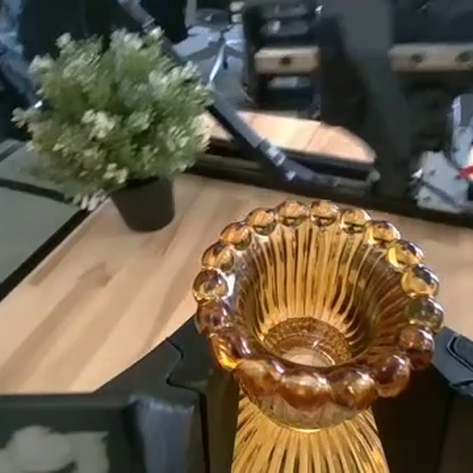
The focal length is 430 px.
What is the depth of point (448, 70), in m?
0.195
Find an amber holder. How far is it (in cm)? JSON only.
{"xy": [318, 315], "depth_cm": 8.1}
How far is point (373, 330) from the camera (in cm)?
8.7
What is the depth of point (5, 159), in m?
2.335
